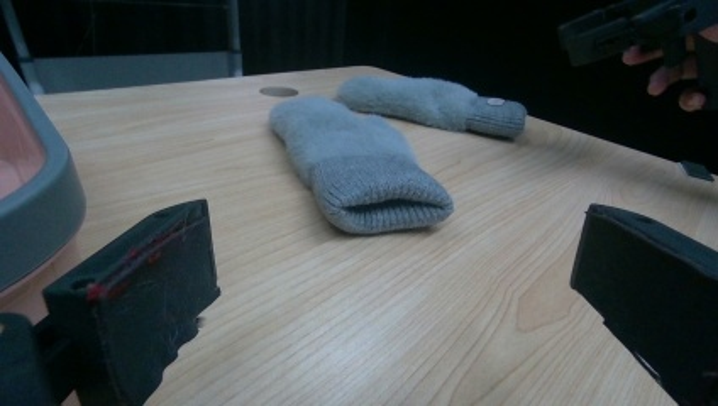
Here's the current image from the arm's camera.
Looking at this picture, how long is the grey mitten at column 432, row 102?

roughly 21.0 centimetres

